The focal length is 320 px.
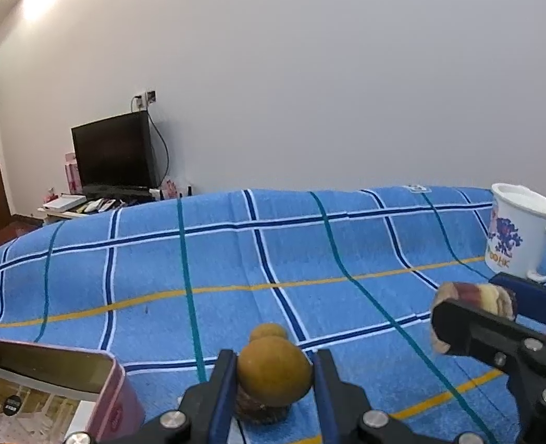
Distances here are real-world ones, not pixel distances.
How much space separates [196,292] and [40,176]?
10.392ft

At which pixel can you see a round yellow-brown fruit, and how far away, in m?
[275, 374], 0.099 m

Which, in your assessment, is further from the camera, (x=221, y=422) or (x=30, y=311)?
(x=30, y=311)

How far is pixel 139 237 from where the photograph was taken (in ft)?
1.03

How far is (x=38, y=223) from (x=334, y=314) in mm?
3656

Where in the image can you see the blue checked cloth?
[336, 256]

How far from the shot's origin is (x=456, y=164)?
110.9cm

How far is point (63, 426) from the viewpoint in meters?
0.14

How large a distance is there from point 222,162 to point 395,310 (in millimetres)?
1425

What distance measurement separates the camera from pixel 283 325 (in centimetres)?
23.9

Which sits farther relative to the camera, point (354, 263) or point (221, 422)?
point (354, 263)

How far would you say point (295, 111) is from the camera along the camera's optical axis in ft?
4.39

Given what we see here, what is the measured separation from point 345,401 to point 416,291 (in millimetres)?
232

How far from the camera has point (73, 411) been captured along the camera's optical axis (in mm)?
152

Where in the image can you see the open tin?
(104, 381)

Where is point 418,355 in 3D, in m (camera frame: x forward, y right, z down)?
(0.199, 0.107, 0.093)

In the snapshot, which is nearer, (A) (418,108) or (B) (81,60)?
(A) (418,108)

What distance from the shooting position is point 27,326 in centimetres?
23.6

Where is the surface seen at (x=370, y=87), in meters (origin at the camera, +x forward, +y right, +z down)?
(1.168, 0.384, -0.557)

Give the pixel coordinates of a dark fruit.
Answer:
(259, 410)

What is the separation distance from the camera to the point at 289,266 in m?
0.32
